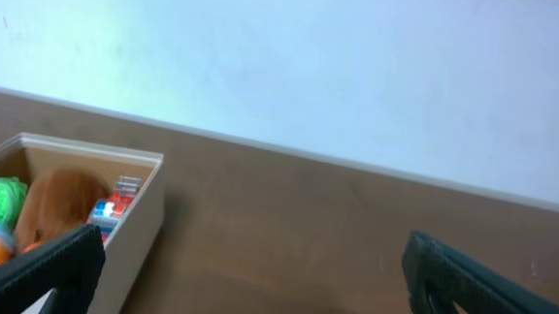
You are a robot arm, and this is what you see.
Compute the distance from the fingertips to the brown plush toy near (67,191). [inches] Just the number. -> 12.0
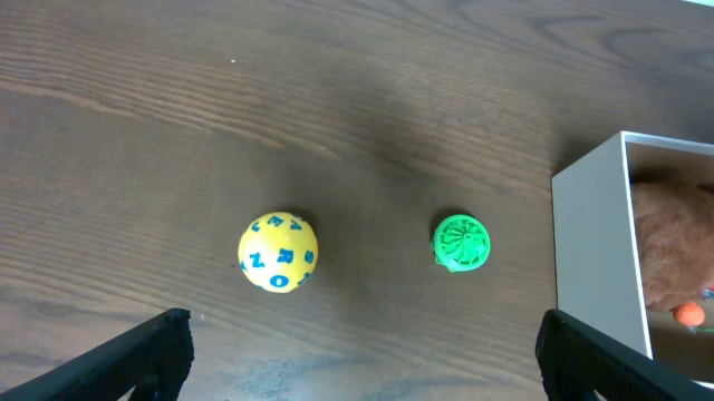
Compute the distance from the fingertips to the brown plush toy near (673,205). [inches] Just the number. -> 13.2
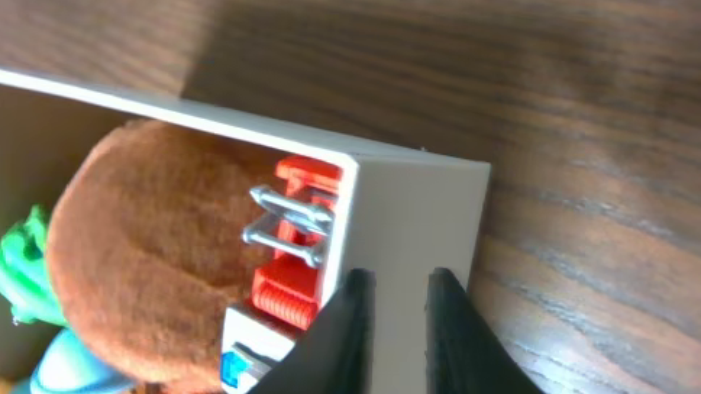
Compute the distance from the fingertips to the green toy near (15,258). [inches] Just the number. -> 6.5
